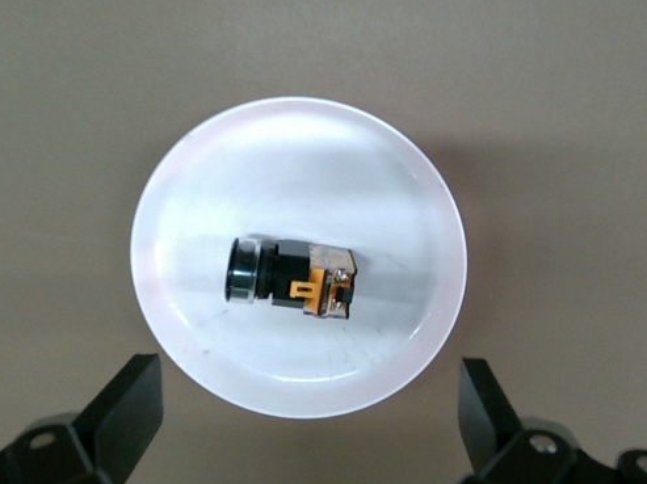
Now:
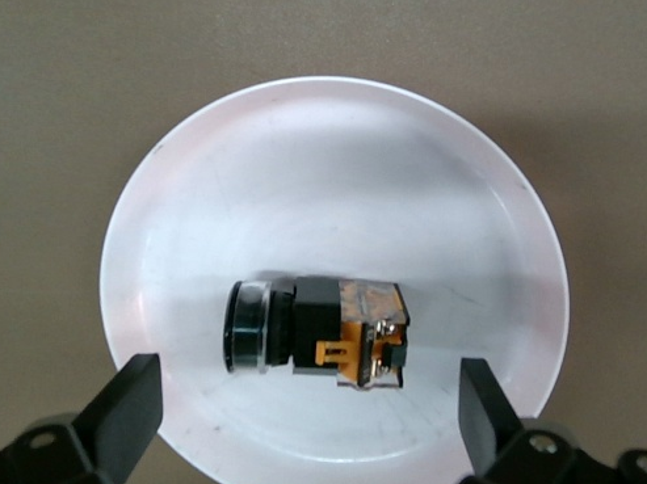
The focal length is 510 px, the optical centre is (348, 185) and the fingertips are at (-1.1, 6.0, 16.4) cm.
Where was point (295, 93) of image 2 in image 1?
[290, 107]
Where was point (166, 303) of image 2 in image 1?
[176, 253]
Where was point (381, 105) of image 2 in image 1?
[350, 122]
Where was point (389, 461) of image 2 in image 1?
[333, 381]
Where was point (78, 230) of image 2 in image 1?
[113, 193]
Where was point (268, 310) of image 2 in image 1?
[258, 258]
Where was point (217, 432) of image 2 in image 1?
[206, 354]
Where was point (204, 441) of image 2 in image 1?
[196, 359]
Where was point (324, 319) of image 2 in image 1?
[298, 266]
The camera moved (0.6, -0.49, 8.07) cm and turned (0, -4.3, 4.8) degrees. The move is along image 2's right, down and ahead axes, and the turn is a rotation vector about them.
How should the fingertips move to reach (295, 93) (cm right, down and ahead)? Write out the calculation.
In image 1: (290, 107)
Lens distortion: small
With the camera's turn undone = (290, 107) rotated by (0, 4.3, -4.8) degrees = (322, 111)
Disparity in x = 322 - 295 = 27 px
Pixels from centre = 322 - 348 = -26 px
Depth = (focal length * move right - pixels from centre * move ahead) / disparity = (510 * 0.6 - (-26) * 8.07) / 27 = (306 - (-209.82)) / 27 = 515.82 / 27 = 19.1 cm
Right of the camera = (x - centre x) * depth / focal length = (295 - 348) * 19.1 / 510 = -2.0 cm
Down from the camera = (y - centre y) * depth / focal length = (93 - 185) * 19.1 / 510 = -3.4 cm
From the fingertips = (right, down, depth) - fingertips = (-2.0, -3.4, 19.1) - (-1.1, 6.0, 16.4) = (-0.9, -9.4, 2.7) cm
Between the fingers? no
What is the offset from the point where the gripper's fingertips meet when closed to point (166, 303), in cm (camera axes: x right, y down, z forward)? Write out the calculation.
In image 1: (176, 253)
Lens distortion: small
With the camera's turn undone = (176, 253) rotated by (0, 4.3, -4.8) degrees = (224, 264)
Disparity in x = 224 - 166 = 58 px
Pixels from centre = 224 - 348 = -124 px
Depth = (focal length * move right - pixels from centre * move ahead) / disparity = (510 * 0.6 - (-124) * 8.07) / 58 = (306 - (-1000.68)) / 58 = 1306.68 / 58 = 22.5 cm
Right of the camera = (x - centre x) * depth / focal length = (166 - 348) * 22.5 / 510 = -8.0 cm
Down from the camera = (y - centre y) * depth / focal length = (303 - 185) * 22.5 / 510 = 5.2 cm
From the fingertips = (right, down, depth) - fingertips = (-8.0, 5.2, 22.5) - (-1.1, 6.0, 16.4) = (-6.9, -0.8, 6.1) cm
Between the fingers? no
